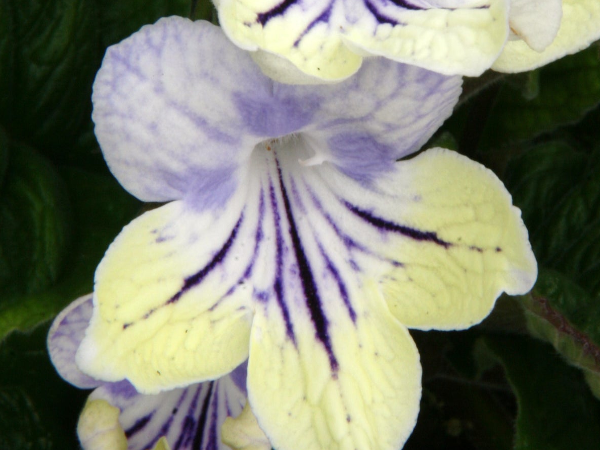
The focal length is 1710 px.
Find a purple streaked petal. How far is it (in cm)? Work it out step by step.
Pixel: (185, 111)
Edge pixels: (93, 109), (310, 116)
Apparent size = √((310 − 93)² + (116 − 109)²) = 217 px
Actual size ≈ 1.9 cm
Depth = focal length × actual size / apparent size = 1710 × 1.9 / 217 = 15.0 cm
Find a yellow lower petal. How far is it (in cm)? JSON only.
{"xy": [340, 395], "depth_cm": 15.5}
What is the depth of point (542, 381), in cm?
20.8
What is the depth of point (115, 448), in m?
0.18
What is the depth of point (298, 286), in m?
0.16
